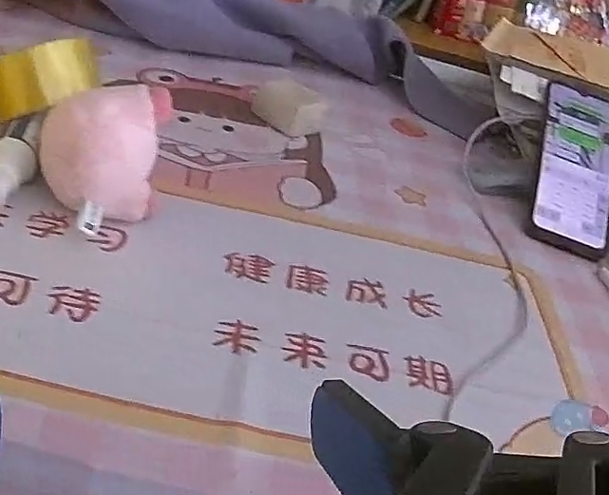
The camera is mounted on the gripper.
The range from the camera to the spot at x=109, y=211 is 0.406 m.
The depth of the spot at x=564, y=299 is 0.487 m.
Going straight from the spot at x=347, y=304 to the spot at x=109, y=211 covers 0.151 m.
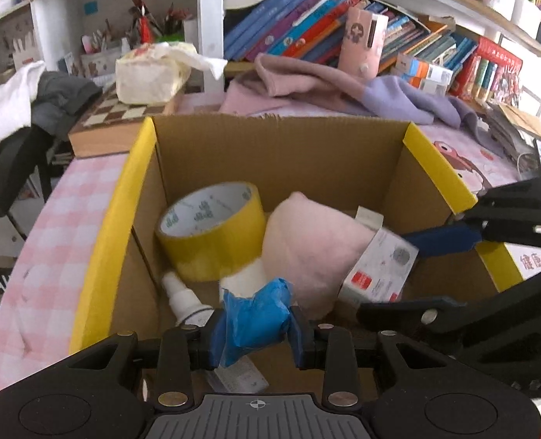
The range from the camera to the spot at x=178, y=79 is 0.362 m.
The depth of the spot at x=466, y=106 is 0.518 m.
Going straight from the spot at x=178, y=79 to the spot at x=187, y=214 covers 0.230 m.
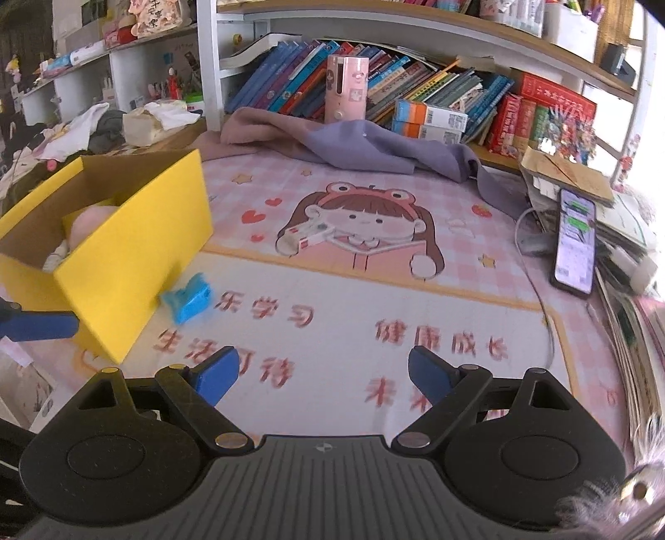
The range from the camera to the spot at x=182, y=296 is 0.280 m.
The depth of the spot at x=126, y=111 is 0.741 m.
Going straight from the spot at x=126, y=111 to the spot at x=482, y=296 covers 1.062 m.
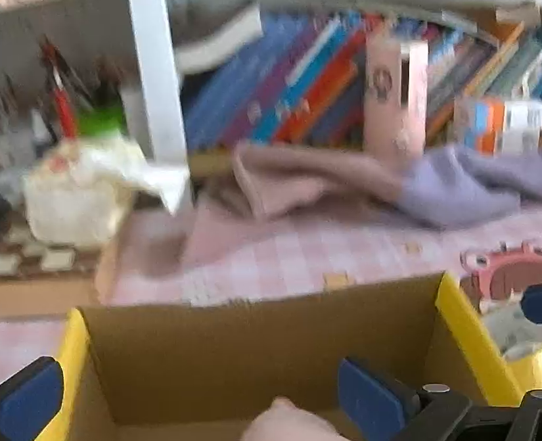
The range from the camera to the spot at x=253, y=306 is 0.289 m.
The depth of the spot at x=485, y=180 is 0.586 m.
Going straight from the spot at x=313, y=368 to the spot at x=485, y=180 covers 0.395 m.
